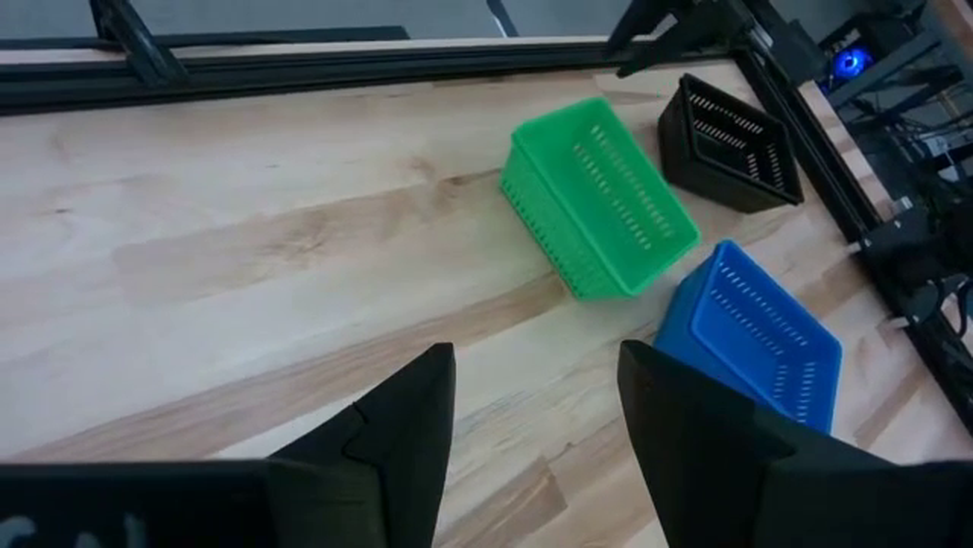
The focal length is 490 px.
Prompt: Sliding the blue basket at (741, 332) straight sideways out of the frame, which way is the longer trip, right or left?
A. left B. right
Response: A

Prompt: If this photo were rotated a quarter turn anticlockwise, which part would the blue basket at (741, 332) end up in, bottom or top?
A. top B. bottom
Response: A

